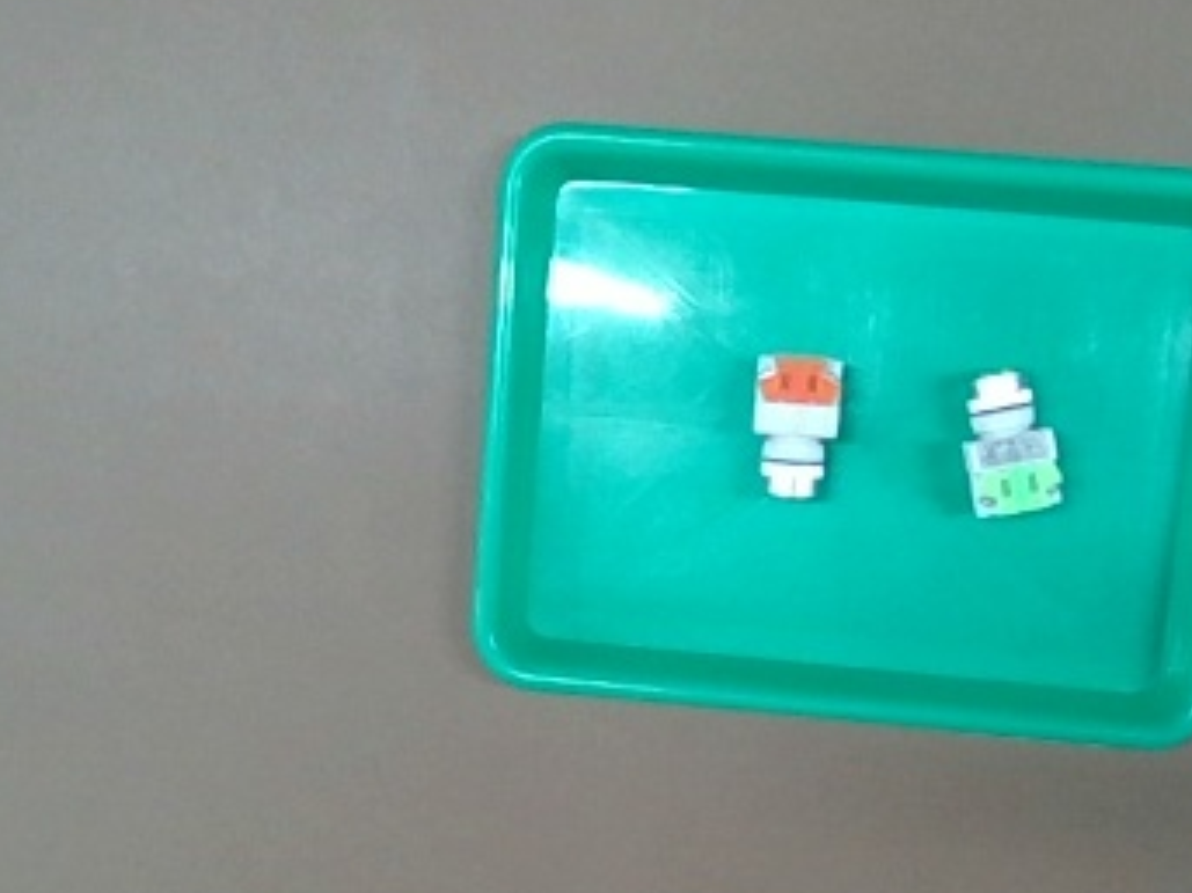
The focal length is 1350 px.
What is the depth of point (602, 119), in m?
0.61
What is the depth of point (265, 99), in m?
0.61
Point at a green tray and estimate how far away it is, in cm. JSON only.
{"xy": [662, 258], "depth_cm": 61.2}
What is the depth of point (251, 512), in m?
0.64
